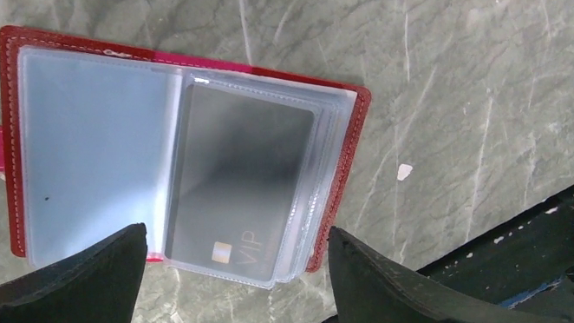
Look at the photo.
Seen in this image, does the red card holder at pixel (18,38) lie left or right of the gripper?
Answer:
left
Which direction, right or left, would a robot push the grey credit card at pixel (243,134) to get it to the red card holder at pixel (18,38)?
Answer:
left
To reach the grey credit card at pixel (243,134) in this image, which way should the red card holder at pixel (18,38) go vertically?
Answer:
down
